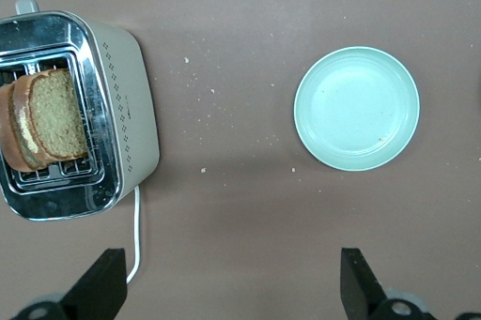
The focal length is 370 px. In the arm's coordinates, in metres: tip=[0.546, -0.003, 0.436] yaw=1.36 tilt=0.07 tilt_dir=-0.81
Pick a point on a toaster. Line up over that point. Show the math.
Toaster: at (32, 41)
Where the gripper would land: (262, 117)
Error right in the image ≈ -0.256 m
Error up in the image ≈ 0.117 m
Image right, in the arm's axes = (cos(yaw), sin(yaw)) = (cos(1.36), sin(1.36)) = (0.209, 0.978)
Image up, in the arm's axes = (-sin(yaw), cos(yaw)) = (-0.978, 0.209)
Move = error right × image right + error up × image up = -0.256 × (0.209, 0.978) + 0.117 × (-0.978, 0.209) = (-0.168, -0.226) m
New position = tip + move = (0.546, -0.003) + (-0.168, -0.226) = (0.378, -0.229) m
Length of the move = √((-0.168)² + (-0.226)²) = 0.282 m
Lined up to begin with (within 0.02 m)? 0.282 ≥ 0.02, so no
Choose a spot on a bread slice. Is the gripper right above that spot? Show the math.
Bread slice: at (44, 98)
Where the gripper would land: (262, 117)
Error right in the image ≈ -0.234 m
Error up in the image ≈ 0.053 m
Image right, in the arm's axes = (cos(yaw), sin(yaw)) = (cos(1.36), sin(1.36)) = (0.209, 0.978)
Image up, in the arm's axes = (-sin(yaw), cos(yaw)) = (-0.978, 0.209)
Move = error right × image right + error up × image up = -0.234 × (0.209, 0.978) + 0.053 × (-0.978, 0.209) = (-0.101, -0.218) m
New position = tip + move = (0.546, -0.003) + (-0.101, -0.218) = (0.445, -0.221) m
Length of the move = √((-0.101)² + (-0.218)²) = 0.240 m
Lined up (within 0.02 m)? 0.240 ≥ 0.02, so no
